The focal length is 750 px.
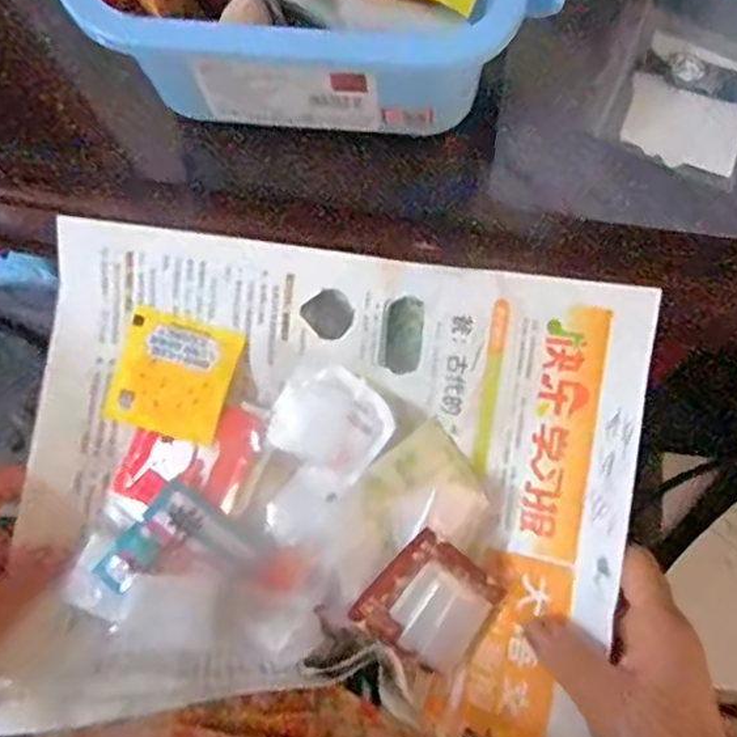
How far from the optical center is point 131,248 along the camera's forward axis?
420 mm

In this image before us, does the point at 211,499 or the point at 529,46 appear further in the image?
the point at 211,499

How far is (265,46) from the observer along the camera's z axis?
30.7cm

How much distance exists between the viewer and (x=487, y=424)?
41.4 centimetres

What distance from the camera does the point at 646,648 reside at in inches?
14.59

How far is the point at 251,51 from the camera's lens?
31.0 centimetres

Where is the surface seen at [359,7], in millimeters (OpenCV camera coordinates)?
(-4, -160, 319)

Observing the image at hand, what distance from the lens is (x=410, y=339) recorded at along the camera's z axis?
16.11 inches

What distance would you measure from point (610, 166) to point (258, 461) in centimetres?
25.1

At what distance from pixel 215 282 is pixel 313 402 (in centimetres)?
8.5

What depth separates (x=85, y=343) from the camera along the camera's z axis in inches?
16.98

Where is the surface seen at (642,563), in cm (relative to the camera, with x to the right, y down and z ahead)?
(14.2, 10.1, 38.7)

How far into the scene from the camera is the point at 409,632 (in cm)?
40.1

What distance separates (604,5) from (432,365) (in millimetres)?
221

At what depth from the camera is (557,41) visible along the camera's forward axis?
0.383 metres

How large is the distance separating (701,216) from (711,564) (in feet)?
1.464

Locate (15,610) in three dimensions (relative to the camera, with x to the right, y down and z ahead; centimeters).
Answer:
(-17.7, 12.1, 40.6)

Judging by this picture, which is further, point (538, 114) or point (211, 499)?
point (211, 499)

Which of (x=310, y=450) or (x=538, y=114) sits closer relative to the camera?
(x=538, y=114)

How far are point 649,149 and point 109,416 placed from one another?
33.0 centimetres

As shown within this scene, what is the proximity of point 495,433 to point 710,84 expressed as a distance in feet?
0.747
